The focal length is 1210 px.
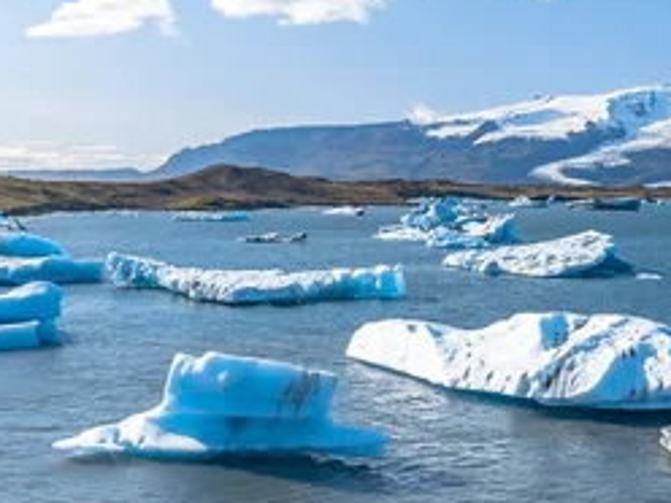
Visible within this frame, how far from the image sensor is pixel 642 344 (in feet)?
75.2

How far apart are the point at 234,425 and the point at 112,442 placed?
6.59 ft

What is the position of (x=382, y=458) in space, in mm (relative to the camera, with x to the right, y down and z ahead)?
(787, 3400, 19795)

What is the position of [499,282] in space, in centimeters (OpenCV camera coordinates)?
(708, 136, 5177)

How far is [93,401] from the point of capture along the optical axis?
25440mm

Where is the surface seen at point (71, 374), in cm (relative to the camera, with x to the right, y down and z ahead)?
(-612, 290, 2898)

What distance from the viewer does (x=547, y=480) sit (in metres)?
18.4

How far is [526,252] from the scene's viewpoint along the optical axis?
2161 inches

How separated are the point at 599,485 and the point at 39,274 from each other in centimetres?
3537

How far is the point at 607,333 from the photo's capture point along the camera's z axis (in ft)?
77.0

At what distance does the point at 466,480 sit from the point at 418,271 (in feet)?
127

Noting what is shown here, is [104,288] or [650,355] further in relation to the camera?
[104,288]

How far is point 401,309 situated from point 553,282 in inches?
491

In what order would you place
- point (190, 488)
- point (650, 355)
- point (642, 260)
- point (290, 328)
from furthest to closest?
point (642, 260) → point (290, 328) → point (650, 355) → point (190, 488)

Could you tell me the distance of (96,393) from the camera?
26.4m

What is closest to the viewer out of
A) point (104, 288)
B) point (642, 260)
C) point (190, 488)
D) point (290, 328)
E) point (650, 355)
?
point (190, 488)

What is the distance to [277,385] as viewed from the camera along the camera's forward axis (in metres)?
19.6

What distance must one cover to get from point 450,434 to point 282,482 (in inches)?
169

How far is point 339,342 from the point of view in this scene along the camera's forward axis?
33.6m

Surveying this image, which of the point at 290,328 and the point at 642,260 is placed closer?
the point at 290,328

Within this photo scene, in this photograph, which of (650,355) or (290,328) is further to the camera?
(290,328)

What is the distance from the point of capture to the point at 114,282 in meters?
52.1

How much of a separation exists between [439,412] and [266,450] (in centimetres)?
495
